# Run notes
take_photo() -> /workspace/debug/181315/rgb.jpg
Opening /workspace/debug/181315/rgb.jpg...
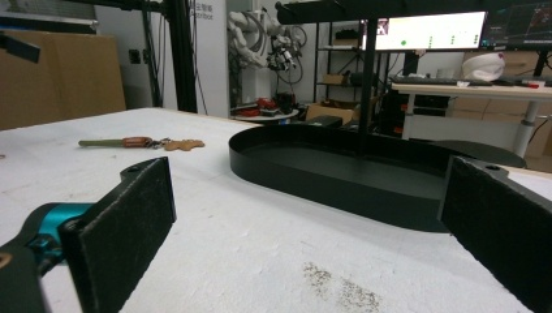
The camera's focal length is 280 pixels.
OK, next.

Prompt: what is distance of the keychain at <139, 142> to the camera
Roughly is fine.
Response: ~42cm

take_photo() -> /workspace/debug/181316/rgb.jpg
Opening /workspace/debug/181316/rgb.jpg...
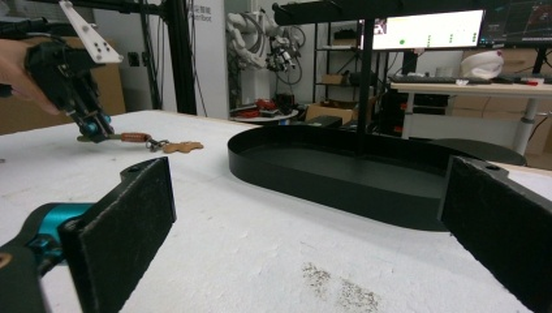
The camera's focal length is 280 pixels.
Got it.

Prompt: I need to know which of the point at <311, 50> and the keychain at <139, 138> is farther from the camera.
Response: The point at <311, 50>

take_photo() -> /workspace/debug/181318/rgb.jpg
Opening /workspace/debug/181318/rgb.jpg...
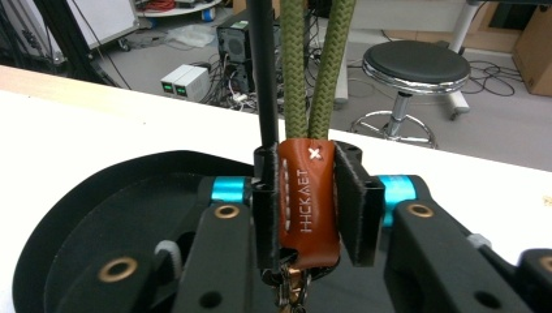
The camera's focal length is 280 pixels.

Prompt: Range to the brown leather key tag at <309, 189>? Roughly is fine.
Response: ~9cm

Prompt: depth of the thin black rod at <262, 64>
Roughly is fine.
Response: ~15cm

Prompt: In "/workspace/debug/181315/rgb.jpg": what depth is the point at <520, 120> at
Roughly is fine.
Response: ~153cm

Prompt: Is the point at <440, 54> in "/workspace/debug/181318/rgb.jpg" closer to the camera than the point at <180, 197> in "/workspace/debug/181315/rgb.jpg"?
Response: No

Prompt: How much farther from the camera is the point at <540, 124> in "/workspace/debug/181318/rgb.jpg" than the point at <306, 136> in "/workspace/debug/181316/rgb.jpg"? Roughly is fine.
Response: 89cm

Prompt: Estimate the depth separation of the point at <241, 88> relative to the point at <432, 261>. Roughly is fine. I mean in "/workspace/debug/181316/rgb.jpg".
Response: ~317cm

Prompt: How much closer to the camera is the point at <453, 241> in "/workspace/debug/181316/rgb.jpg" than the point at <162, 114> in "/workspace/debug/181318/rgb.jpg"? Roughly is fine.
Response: 17cm

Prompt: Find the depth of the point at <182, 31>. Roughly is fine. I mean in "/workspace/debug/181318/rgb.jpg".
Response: ~245cm

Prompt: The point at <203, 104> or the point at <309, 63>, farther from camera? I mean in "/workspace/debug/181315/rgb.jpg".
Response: The point at <309, 63>

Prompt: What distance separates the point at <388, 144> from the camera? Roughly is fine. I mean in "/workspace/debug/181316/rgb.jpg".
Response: ~37cm

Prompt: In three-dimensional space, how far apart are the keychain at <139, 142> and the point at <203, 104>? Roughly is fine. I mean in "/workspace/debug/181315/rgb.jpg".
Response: ~214cm

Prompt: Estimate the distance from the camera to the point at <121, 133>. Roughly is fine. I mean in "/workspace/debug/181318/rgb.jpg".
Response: ~32cm

